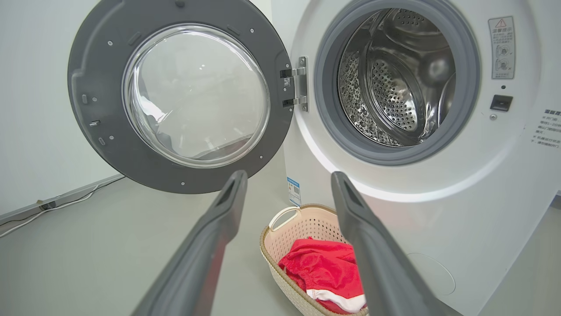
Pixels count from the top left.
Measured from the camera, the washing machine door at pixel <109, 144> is 42.3 cm away.
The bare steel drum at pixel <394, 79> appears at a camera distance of 74.2 cm.
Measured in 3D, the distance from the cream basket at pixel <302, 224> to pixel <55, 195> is 113.8 cm.
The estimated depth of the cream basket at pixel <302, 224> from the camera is 65.1 cm.
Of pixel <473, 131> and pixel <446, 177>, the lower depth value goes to pixel <473, 131>.
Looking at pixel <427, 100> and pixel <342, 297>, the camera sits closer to pixel <342, 297>.
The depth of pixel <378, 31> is 72.1 cm.
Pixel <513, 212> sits 31.8 cm from the camera.
